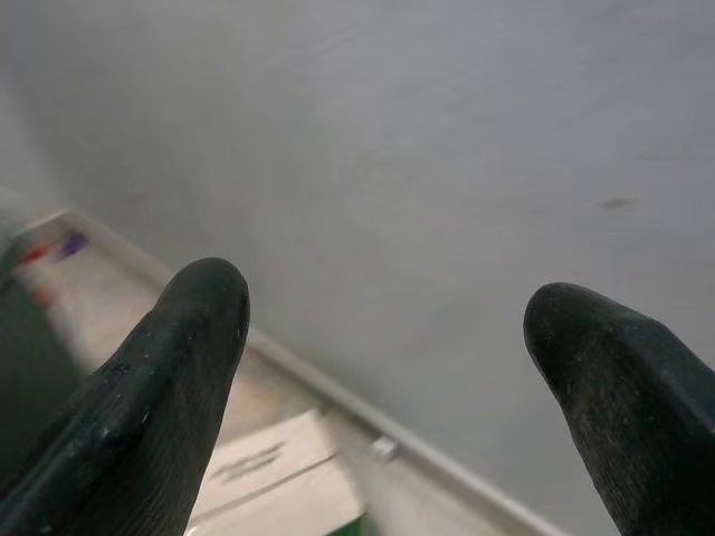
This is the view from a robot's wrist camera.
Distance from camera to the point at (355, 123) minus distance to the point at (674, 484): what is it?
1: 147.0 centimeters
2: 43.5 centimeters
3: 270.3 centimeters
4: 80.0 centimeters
2
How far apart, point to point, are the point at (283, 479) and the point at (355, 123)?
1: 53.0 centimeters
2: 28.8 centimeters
1
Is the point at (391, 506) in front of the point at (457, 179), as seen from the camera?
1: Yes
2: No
2
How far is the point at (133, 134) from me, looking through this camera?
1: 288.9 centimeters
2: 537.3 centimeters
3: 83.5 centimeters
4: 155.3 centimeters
3
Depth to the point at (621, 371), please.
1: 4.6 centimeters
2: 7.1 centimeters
2
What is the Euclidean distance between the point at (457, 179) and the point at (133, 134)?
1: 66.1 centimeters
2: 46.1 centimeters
1
